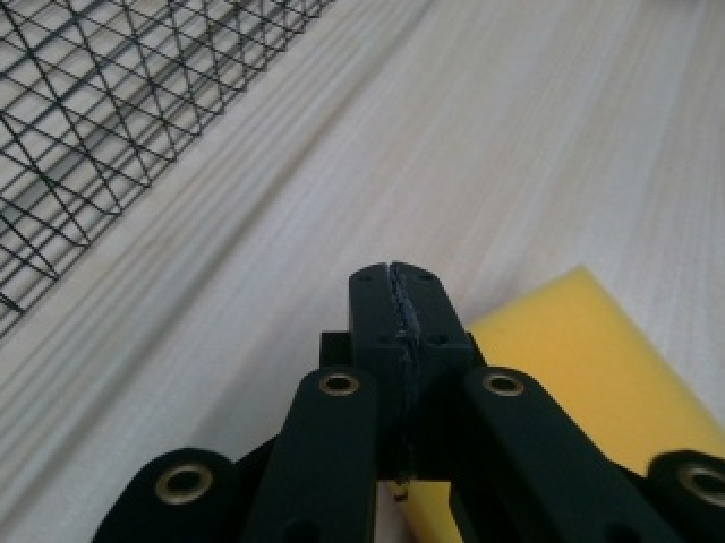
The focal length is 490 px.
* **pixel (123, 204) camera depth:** 16 cm.
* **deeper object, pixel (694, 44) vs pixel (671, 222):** Pixel (694, 44).
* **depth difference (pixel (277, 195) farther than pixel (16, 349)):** 3 cm.
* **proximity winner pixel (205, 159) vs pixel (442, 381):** Pixel (442, 381).
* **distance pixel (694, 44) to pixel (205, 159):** 22 cm.
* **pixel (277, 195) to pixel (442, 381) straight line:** 10 cm.
